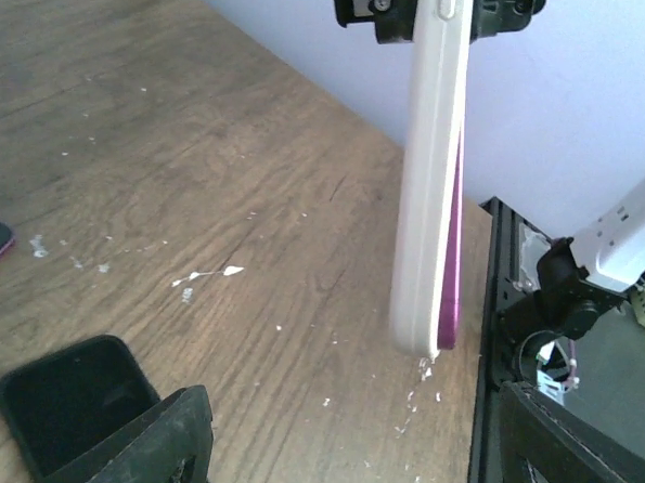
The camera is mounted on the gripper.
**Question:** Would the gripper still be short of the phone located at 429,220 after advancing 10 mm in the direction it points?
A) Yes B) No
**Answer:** A)

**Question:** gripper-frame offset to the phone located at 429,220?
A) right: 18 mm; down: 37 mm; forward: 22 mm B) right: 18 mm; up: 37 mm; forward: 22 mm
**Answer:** B)

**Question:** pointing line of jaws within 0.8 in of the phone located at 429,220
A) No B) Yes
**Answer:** A)

